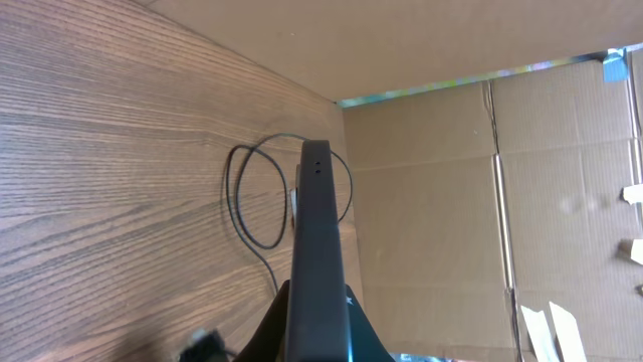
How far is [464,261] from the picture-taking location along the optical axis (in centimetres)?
95.6

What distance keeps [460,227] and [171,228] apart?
2.654ft

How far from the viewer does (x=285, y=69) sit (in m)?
0.707

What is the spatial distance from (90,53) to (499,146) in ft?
3.045

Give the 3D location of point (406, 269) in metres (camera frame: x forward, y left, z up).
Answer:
(1.029, -0.265, -0.278)

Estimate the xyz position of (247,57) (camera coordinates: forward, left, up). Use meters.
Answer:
(0.619, 0.142, 0.235)

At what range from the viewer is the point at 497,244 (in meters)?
0.917

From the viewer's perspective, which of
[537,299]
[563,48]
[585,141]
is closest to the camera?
[563,48]

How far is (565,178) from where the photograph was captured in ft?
2.772

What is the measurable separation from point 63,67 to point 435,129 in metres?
0.880

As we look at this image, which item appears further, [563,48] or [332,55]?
[563,48]

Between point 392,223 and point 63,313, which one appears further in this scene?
point 392,223

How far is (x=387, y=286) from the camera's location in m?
1.059

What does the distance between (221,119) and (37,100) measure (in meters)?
0.255

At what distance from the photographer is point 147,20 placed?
421 mm

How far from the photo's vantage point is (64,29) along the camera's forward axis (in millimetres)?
328

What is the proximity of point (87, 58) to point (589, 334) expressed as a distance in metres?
1.187

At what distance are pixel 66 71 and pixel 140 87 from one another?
8.2cm

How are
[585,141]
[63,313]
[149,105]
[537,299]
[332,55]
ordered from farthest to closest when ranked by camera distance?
[537,299] → [585,141] → [332,55] → [149,105] → [63,313]

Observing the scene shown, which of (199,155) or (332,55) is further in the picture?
(332,55)

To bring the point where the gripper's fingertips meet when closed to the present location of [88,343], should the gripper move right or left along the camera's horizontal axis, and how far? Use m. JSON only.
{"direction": "left", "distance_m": 0.229}

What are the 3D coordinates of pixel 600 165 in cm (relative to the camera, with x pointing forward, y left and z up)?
(81.4, -70.0, 4.1)

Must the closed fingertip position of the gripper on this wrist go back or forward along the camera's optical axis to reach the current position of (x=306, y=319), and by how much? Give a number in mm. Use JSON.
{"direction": "back", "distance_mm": 31}

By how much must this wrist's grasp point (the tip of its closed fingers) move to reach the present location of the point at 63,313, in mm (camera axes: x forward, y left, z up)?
(205, 240, -89)

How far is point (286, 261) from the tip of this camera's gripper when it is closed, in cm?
59.5

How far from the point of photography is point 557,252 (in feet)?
2.818

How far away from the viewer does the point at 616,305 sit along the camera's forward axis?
32.00 inches
